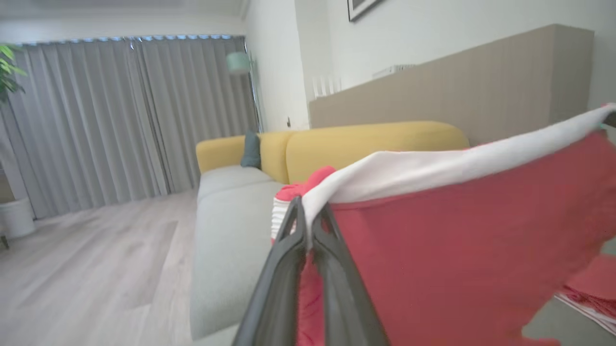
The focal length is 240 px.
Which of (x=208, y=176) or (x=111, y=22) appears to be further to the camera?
(x=111, y=22)

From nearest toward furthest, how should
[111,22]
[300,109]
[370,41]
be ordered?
[370,41] → [300,109] → [111,22]

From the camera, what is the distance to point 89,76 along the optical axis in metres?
2.803

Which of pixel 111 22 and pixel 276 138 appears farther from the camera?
pixel 111 22

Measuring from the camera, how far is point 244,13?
316.0 cm

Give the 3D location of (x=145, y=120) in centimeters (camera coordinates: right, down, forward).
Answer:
(-218.9, -84.6, 311.7)

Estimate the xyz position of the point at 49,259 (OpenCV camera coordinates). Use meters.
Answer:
(-1.927, 0.568, 1.644)

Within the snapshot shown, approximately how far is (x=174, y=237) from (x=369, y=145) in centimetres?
170.2

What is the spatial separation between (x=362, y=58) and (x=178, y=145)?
2.865m

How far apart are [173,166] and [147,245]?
1951 millimetres

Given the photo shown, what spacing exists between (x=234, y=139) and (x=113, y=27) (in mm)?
2126

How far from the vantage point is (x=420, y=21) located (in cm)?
113.1

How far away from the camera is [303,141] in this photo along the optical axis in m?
1.354

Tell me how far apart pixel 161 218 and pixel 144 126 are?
1.583 metres

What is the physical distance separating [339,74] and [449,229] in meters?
1.974

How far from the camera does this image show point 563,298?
1.204 ft

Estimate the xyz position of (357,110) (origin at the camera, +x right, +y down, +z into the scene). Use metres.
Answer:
(0.276, -0.405, 1.297)

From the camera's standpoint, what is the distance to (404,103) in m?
0.985

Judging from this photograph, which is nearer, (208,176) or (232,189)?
(232,189)

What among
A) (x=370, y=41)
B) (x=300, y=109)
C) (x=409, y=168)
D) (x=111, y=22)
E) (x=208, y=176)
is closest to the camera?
(x=409, y=168)

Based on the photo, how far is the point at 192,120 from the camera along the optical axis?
11.069ft

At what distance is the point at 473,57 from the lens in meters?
0.693

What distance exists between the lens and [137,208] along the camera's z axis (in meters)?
2.784
